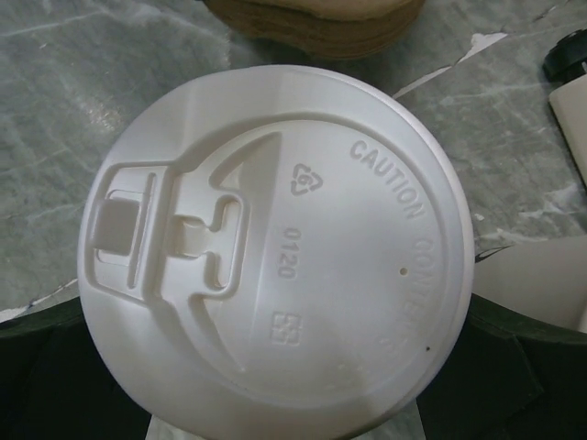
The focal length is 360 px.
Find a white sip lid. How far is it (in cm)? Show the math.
Location: (275, 243)
Edges: (78, 252), (473, 252)
Apparent size = 473 − 78 = 395 px
Physical size ≈ 8.4 cm
Distance = focal length × physical size / apparent size = 360 × 8.4 / 395 = 7.7 cm
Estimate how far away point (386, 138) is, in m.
0.080
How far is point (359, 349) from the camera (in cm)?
7.1
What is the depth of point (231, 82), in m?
0.084
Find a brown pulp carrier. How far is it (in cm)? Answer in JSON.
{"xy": [312, 23], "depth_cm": 13.4}
